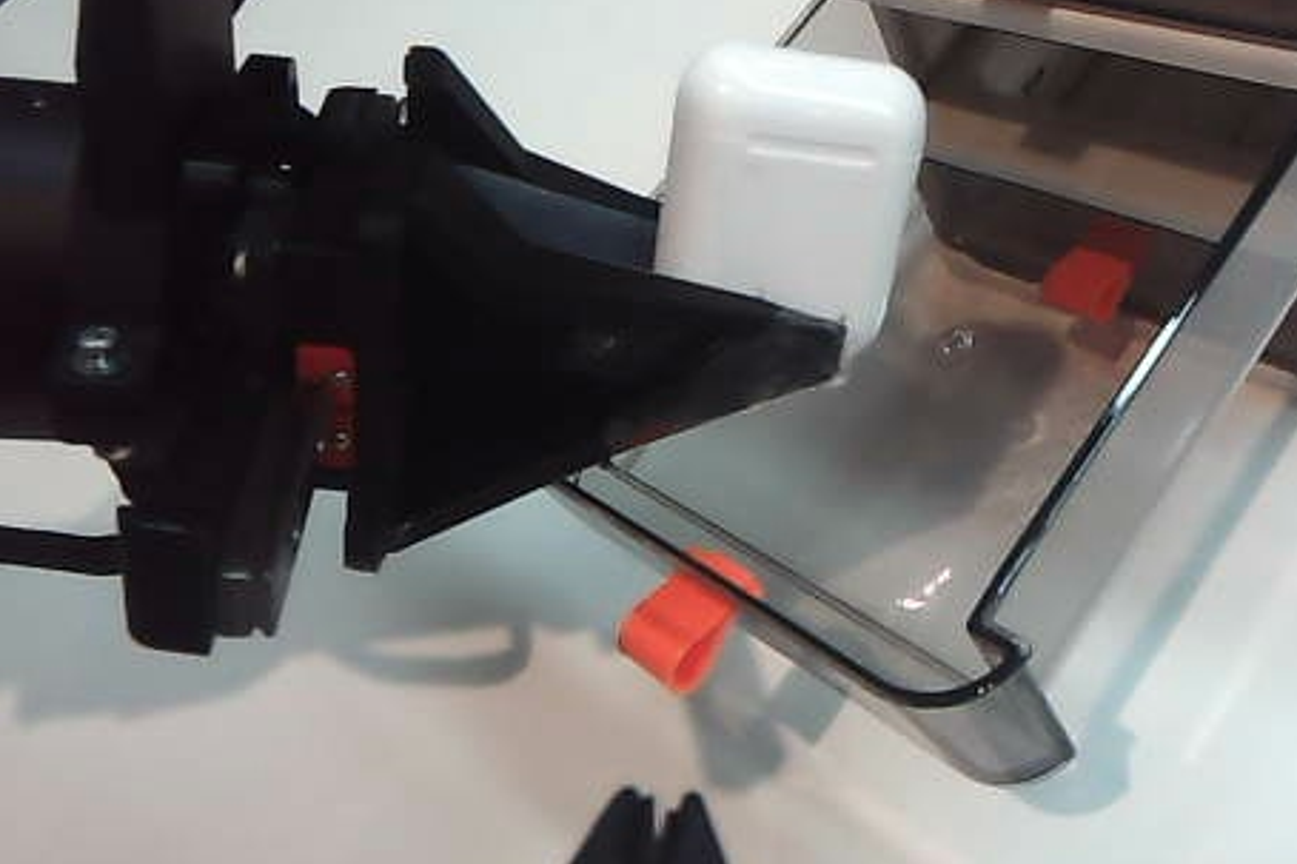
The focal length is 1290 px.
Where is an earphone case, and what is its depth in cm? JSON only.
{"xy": [785, 189], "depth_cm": 21.4}
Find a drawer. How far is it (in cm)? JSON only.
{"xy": [1113, 466], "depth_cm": 20.2}
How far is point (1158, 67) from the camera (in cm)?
28.4
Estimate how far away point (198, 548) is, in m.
0.158
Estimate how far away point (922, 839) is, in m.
0.267
